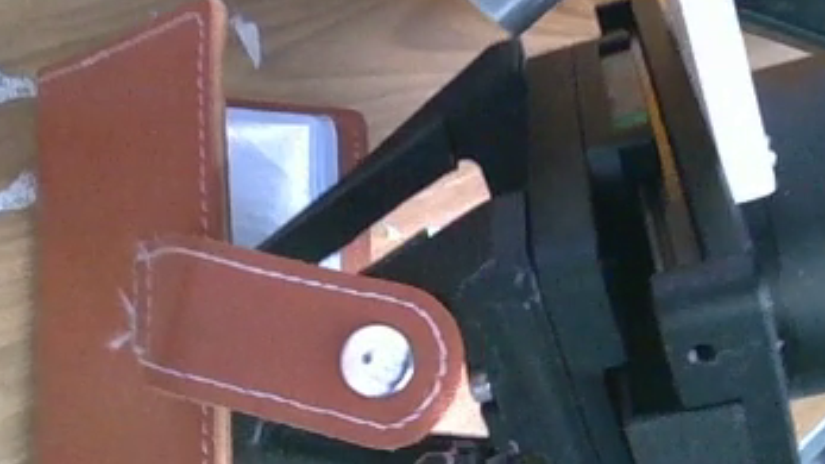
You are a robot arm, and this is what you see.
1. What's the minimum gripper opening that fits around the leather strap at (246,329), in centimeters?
2.3 cm.
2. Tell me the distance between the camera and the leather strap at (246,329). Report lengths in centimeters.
13.6 cm.
